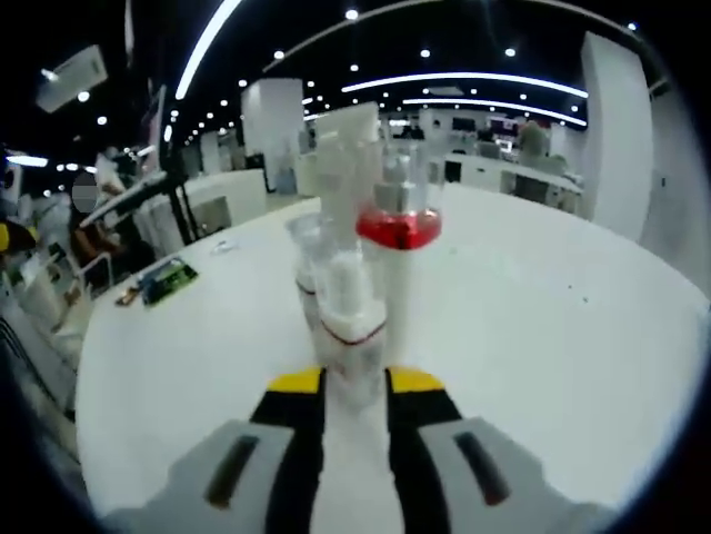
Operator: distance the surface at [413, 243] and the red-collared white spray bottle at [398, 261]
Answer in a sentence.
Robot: My estimate is 0.011 m.
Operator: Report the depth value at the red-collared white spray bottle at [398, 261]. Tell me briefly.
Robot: 0.105 m, roughly.
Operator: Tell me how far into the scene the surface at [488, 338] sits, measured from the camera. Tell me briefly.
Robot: Maybe 0.189 m.
